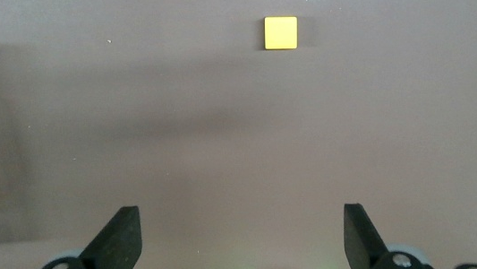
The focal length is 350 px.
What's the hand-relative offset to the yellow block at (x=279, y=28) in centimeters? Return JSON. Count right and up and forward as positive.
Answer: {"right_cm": 3.8, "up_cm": 10.2, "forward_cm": 40.9}
